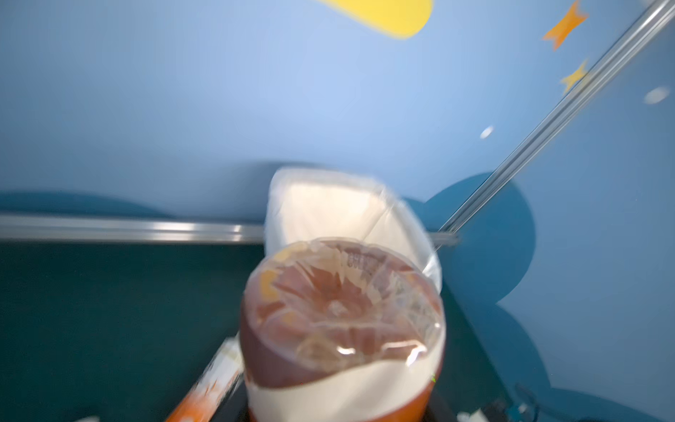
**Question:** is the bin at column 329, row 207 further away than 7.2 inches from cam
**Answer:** Yep.

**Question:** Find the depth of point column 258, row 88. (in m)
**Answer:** Roughly 0.367 metres.

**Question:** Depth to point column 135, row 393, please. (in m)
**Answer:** Roughly 0.361 metres.

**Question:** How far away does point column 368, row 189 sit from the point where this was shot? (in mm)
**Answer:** Roughly 454 millimetres.

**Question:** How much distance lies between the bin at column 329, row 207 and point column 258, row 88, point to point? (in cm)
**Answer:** Roughly 20.9 centimetres.

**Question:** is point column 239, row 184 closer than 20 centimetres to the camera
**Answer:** Nope.

